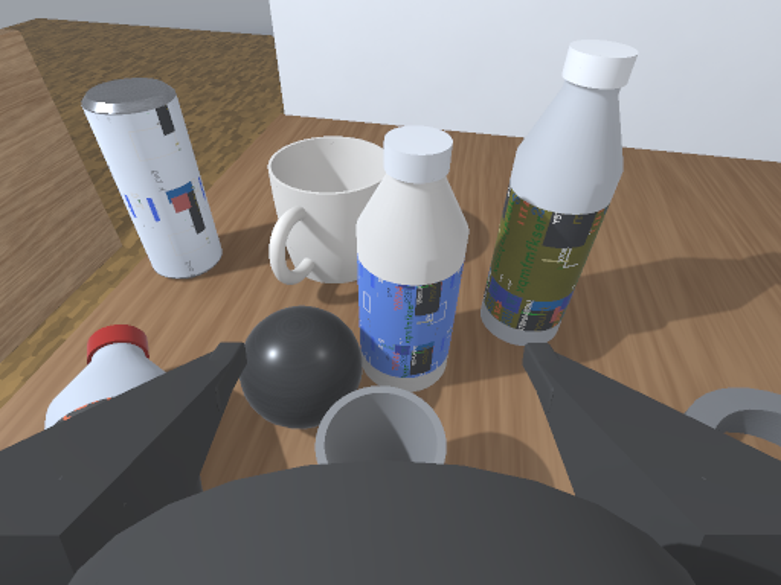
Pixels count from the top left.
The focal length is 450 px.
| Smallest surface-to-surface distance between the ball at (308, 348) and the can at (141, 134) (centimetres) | 11.4cm |
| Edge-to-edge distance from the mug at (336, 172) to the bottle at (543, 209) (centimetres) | 8.3cm |
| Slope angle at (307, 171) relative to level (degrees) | 88° |
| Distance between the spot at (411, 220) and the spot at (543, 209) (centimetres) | 8.1cm |
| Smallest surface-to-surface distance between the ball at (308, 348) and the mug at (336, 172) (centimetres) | 4.1cm |
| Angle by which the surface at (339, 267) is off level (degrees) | 82° |
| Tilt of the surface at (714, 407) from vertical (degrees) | 90° |
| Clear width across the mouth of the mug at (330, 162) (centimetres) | 8.4cm |
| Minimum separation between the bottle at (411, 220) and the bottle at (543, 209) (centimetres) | 3.7cm |
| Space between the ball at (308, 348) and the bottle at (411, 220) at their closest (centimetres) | 0.6cm |
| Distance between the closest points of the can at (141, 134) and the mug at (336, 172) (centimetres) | 5.0cm |
